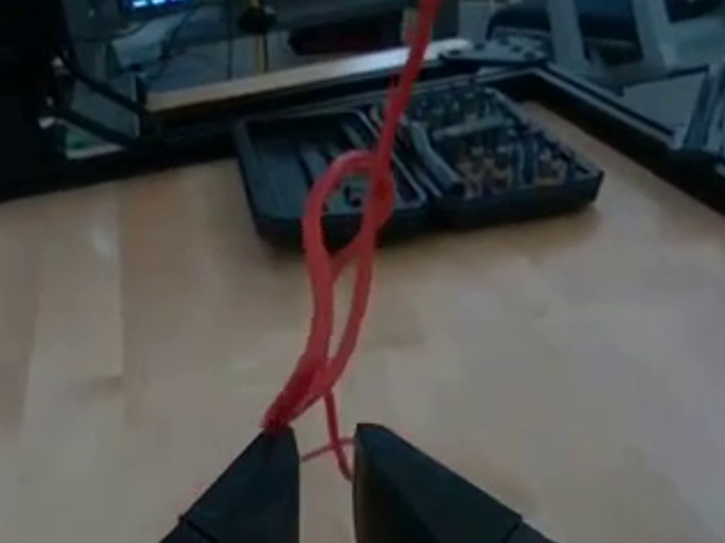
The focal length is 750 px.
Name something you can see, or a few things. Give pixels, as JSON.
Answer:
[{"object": "thin red cord", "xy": [344, 258]}]

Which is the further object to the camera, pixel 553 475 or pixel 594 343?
pixel 594 343

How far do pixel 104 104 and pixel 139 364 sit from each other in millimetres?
283

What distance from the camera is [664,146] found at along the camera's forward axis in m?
0.44

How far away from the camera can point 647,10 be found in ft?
5.73

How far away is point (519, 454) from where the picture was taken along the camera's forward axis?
0.26m

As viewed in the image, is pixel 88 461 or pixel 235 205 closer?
pixel 88 461

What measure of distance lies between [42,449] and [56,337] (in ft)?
0.27

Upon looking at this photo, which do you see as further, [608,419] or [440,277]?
[440,277]

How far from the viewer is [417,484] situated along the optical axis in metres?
0.08

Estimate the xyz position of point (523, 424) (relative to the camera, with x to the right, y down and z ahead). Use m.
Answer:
(0.057, 0.055, 0.276)

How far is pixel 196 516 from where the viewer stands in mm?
72

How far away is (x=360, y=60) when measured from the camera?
2.134 feet

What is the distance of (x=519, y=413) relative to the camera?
0.28 meters

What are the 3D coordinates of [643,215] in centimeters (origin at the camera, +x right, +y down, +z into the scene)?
(14.1, -2.8, 40.9)

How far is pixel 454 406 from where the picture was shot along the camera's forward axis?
0.29 metres

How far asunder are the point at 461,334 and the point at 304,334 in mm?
67

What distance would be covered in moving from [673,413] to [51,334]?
0.27m
